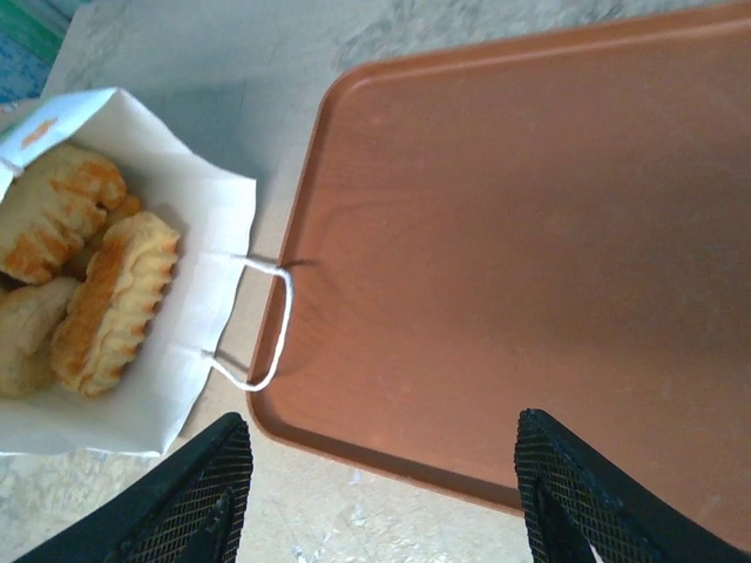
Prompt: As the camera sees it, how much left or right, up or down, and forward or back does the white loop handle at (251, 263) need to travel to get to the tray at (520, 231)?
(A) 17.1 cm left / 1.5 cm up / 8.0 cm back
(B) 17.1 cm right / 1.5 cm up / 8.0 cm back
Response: B

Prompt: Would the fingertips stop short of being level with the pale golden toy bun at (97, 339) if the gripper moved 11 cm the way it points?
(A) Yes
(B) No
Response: A

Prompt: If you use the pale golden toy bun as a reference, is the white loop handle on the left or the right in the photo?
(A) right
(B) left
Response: A

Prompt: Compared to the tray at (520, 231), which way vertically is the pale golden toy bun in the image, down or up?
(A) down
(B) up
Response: A

